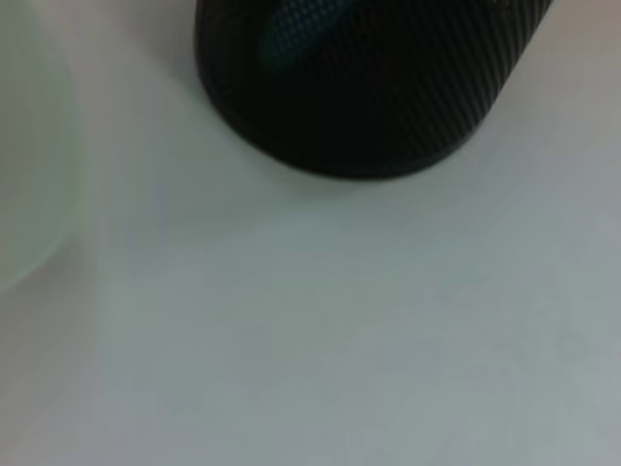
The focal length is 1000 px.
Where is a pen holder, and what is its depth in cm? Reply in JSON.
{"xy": [406, 32], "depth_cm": 20.9}
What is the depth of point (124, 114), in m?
0.249
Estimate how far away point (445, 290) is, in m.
0.239
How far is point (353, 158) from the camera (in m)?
0.242
